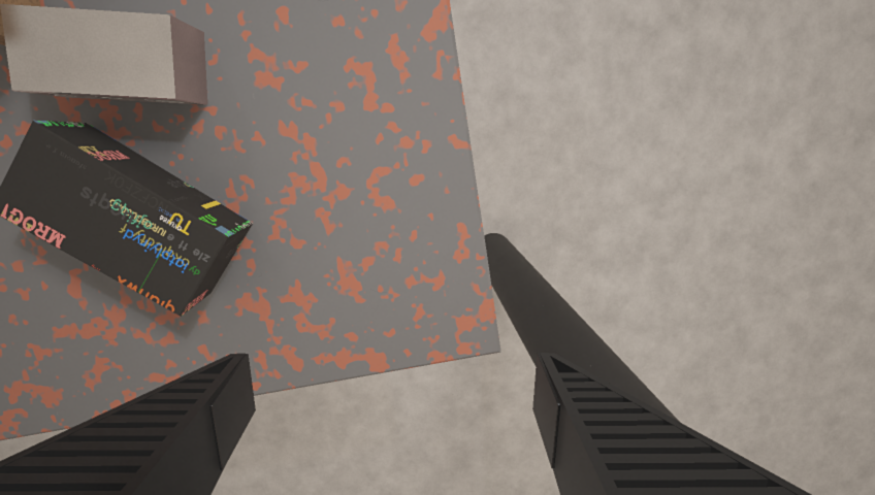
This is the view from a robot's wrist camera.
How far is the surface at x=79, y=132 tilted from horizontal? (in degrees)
roughly 90°
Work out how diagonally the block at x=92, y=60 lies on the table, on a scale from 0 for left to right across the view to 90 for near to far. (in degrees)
roughly 3°
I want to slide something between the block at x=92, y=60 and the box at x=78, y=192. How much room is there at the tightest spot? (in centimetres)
roughly 1.2 cm
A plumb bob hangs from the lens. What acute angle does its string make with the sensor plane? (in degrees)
roughly 77°
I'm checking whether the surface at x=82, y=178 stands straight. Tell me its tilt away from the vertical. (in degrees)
roughly 90°
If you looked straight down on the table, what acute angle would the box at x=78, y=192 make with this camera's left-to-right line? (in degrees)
roughly 34°
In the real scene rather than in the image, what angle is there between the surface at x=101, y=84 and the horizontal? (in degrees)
roughly 0°
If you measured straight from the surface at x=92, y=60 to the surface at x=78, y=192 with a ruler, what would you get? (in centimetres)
roughly 5.9 cm
